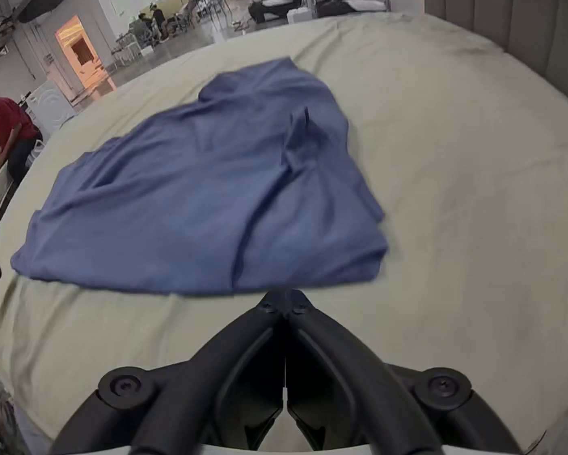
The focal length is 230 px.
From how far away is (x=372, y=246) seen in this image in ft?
0.55

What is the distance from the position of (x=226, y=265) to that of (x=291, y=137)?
149 mm

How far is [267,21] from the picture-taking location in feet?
8.56

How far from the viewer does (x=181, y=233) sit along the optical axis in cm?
21.5

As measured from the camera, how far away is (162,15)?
12.451 ft

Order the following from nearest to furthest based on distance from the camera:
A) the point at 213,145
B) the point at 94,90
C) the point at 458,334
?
the point at 458,334 < the point at 213,145 < the point at 94,90

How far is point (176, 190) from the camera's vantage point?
249 millimetres

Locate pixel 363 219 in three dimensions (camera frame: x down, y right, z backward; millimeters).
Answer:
(-6, 65, -183)

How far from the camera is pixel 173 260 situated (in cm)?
20.1

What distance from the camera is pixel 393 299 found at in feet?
0.49

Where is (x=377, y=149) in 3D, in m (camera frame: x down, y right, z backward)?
(-0.081, 0.100, -0.221)

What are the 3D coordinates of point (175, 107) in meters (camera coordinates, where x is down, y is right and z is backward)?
(-0.224, -0.211, -0.368)

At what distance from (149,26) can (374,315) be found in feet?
24.09

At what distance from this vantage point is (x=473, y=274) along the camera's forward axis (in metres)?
0.14

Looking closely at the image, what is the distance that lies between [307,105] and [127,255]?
29.3 cm

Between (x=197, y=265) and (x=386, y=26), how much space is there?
807 mm

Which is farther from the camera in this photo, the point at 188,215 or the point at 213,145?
the point at 213,145

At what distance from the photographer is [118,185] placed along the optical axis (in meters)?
0.27

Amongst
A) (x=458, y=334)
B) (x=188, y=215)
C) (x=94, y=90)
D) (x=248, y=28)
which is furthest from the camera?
(x=94, y=90)

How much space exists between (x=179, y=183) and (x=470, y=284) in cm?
30.8

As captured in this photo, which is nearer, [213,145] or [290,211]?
[290,211]

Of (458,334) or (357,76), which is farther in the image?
(357,76)

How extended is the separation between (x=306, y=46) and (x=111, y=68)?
24.364ft
